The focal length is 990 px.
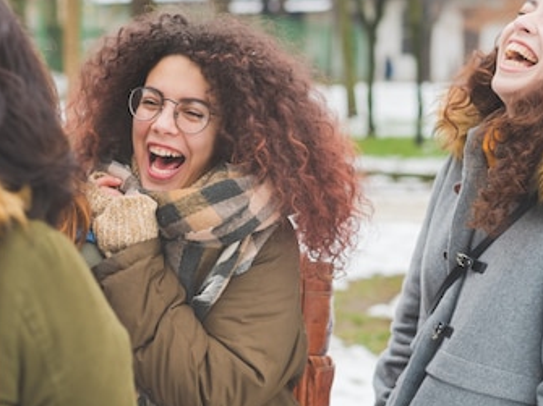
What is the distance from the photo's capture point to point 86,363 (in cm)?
134

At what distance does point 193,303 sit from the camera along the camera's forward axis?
6.62ft

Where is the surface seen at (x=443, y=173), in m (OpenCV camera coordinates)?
(0.46, -0.08, 2.69)

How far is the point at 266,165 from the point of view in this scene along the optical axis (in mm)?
2145

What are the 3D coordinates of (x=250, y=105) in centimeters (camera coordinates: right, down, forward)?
(-5, -22, 220)

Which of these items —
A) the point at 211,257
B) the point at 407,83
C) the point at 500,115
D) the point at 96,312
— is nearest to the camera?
the point at 96,312

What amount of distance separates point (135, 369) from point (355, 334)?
4.96 metres

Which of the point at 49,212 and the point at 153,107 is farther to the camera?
the point at 153,107

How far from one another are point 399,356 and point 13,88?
163cm

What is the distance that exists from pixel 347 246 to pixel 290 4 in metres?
34.3

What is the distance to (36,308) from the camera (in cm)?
130

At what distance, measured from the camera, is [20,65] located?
1402mm

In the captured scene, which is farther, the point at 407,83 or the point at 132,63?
the point at 407,83

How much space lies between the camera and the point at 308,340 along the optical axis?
2270 millimetres

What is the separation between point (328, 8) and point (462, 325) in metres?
33.7

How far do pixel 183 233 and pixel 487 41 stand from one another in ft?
122

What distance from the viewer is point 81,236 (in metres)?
1.99

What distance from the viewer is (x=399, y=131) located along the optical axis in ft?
66.4

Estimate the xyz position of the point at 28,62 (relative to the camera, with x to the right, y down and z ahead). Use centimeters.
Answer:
(-35, -21, 142)

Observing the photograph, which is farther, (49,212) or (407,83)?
(407,83)

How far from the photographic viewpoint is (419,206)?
37.7 ft

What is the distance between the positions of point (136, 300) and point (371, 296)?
596cm

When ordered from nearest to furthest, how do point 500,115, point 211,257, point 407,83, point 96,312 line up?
point 96,312, point 211,257, point 500,115, point 407,83
